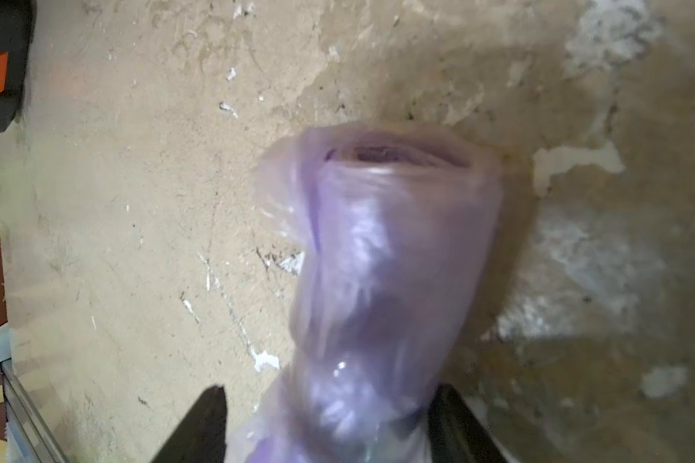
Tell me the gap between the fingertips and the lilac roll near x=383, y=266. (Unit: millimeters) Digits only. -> 40
